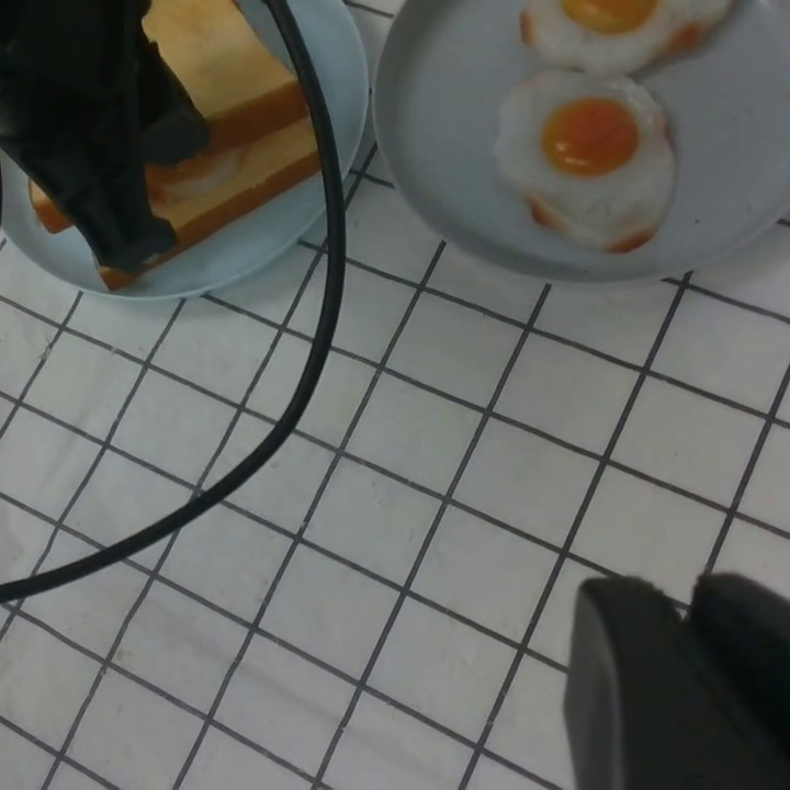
Left/right direction to push the plate at pixel (746, 91) to the toast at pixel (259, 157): left.
The side of the image the egg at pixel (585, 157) must move toward to reach the plate at pixel (746, 91) is the right.
